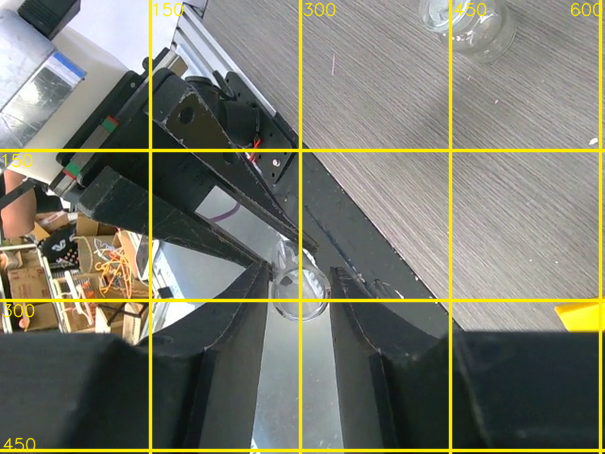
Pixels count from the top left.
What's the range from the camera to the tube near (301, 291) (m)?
0.14 m
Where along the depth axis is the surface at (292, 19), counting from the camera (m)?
0.48 m
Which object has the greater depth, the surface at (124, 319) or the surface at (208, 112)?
The surface at (124, 319)
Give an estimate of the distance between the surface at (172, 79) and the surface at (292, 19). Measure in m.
0.40 m
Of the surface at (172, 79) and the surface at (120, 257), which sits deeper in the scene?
The surface at (120, 257)
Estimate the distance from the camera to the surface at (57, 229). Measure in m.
3.26 m
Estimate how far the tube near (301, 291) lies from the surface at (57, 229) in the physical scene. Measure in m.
3.81 m
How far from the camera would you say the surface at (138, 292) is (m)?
2.84 m
